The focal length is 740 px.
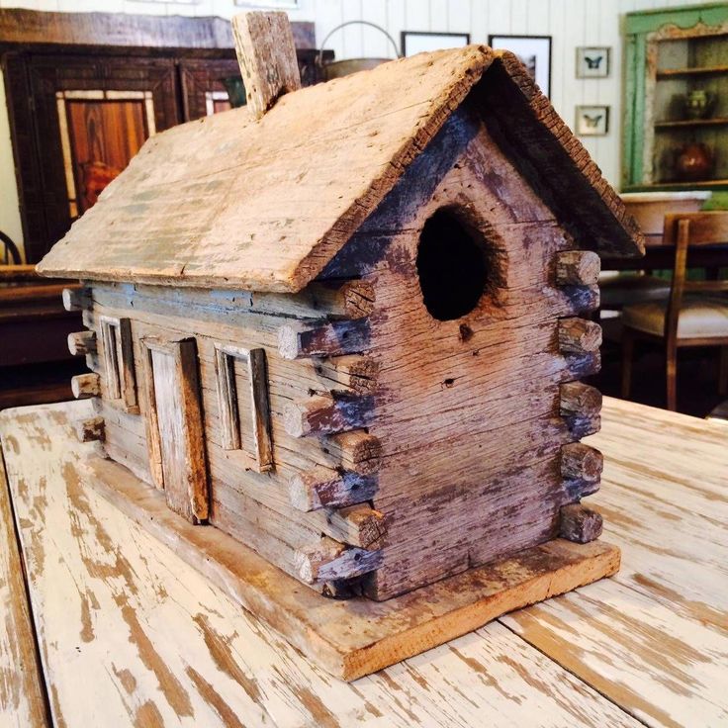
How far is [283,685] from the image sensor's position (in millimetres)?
968

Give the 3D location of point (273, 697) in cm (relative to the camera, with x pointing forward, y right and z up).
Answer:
(94, -12, -43)

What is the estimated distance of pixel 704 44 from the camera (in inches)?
256

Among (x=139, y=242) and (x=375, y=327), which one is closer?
(x=375, y=327)

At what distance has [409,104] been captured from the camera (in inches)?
39.4

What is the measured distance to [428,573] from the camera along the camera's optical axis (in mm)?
1146

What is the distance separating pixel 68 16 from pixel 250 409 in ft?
14.0

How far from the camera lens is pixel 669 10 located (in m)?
6.15

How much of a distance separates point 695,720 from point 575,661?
6.5 inches

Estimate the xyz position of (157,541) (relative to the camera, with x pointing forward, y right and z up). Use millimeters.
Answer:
(1474, -412, -355)

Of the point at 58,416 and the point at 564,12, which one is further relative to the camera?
the point at 564,12

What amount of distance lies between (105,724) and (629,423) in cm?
161

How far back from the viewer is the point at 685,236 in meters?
3.47

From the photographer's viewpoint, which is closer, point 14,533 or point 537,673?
point 537,673

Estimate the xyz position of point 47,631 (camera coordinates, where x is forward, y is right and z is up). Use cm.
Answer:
(113, -49, -41)

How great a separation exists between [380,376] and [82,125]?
3.99 meters

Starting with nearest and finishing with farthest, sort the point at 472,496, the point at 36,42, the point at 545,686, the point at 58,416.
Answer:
the point at 545,686 < the point at 472,496 < the point at 58,416 < the point at 36,42

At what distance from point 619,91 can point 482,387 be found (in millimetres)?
6050

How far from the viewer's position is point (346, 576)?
107 centimetres

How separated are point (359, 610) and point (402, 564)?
0.10 metres

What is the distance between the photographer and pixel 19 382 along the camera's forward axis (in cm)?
367

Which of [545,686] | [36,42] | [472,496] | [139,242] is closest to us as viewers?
[545,686]

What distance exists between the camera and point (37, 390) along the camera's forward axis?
354 centimetres
